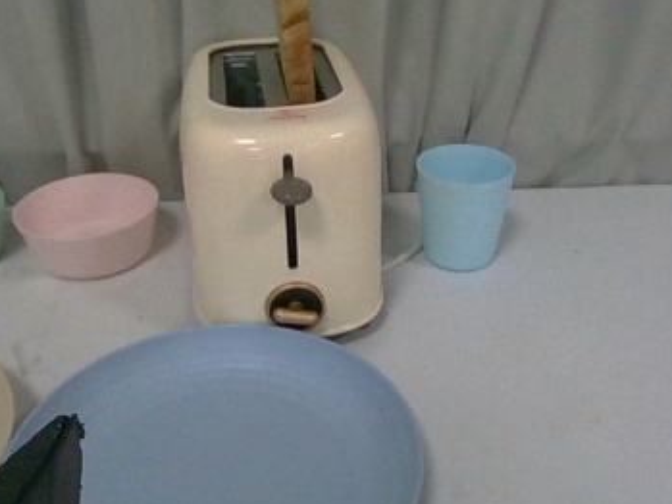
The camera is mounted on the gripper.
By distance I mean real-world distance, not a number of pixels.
dist point (393, 304) to point (284, 191): 17.1 cm
sensor-to-point (284, 191) distance: 45.6 cm
camera depth of point (260, 470): 43.6 cm
depth to point (649, 85): 68.7 cm
estimated depth of point (451, 116): 68.3 cm
depth of point (655, 66): 67.5 cm
point (393, 304) range from camera: 58.9 cm
point (133, 100) depth: 64.7 cm
